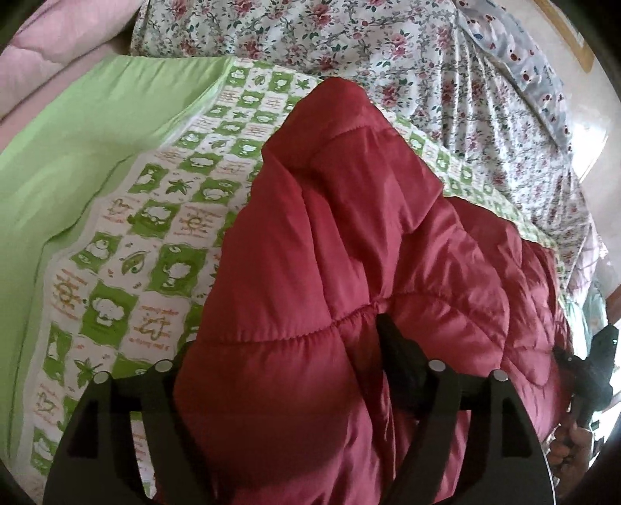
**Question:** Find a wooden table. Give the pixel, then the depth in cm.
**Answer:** I don't see a wooden table.

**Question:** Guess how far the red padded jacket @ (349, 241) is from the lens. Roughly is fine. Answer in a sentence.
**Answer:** The range from the camera to the red padded jacket @ (349, 241) is 11 centimetres.

